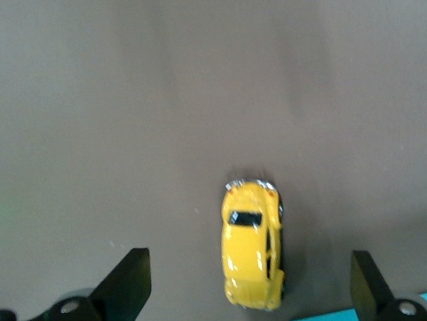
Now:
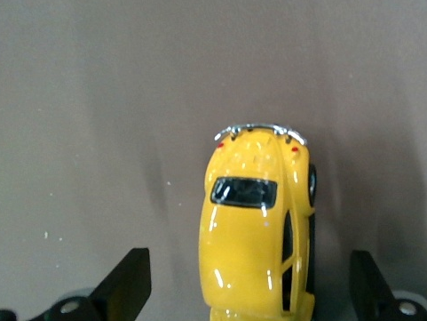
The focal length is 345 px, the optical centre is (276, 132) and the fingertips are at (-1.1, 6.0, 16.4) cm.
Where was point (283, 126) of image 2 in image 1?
[263, 180]
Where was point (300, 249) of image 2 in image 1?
[275, 247]
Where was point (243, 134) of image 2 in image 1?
[242, 186]
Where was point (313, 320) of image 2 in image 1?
[283, 285]
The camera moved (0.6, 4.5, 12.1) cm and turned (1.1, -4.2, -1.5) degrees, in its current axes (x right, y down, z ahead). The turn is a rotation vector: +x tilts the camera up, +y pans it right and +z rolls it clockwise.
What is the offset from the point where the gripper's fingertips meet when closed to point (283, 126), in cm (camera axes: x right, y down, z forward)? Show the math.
Same point in image 1: (263, 180)
Lens distortion: small
Without the rotation = (263, 180) rotated by (-1.1, 4.2, 1.5) degrees = (287, 187)
Shift in y = 187 - 126 = 61 px
Pixels from centre = 187 - 132 = 55 px
Depth = (focal length × move down - pixels from centre × move ahead) / shift = (345 × 4.5 - 55 × 12.1) / 61 = (1552.5 - 665.5) / 61 = 887 / 61 = 14.5 cm
Right of the camera = (x - centre x) × depth / focal length = (283 - 276) × 14.5 / 345 = 0.3 cm
Down from the camera = (y - centre y) × depth / focal length = (126 - 132) × 14.5 / 345 = -0.3 cm
Offset = (right, down, depth) - fingertips = (0.3, -0.3, 14.5) - (-1.1, 6.0, 16.4) = (1.4, -6.3, -1.9) cm
Would the fingertips close on that exact spot? no
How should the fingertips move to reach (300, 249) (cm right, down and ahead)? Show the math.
Same point in image 1: (275, 247)
Lens distortion: small
Without the rotation = (275, 247) rotated by (-1.1, 4.2, 1.5) degrees = (297, 255)
Shift in y = 255 - 249 = 6 px, too small to triangulate
Depth by eye ≈ 13.8 cm
Right of the camera = (x - centre x) × depth / focal length = (300 - 276) × 13.8 / 345 = 1.0 cm
Down from the camera = (y - centre y) × depth / focal length = (249 - 132) × 13.8 / 345 = 4.7 cm
Offset = (right, down, depth) - fingertips = (1.0, 4.7, 13.8) - (-1.1, 6.0, 16.4) = (2.1, -1.3, -2.6) cm
Would the fingertips close on that exact spot? maybe
